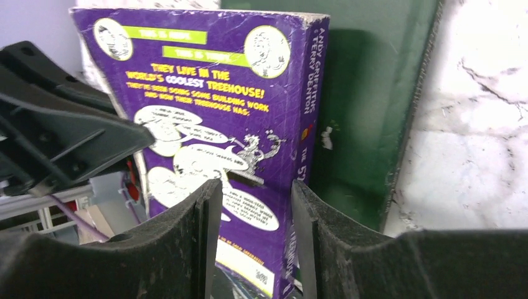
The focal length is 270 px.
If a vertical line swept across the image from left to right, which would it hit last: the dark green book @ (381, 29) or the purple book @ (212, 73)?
the dark green book
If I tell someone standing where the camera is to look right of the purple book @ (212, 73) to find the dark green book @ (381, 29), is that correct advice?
yes
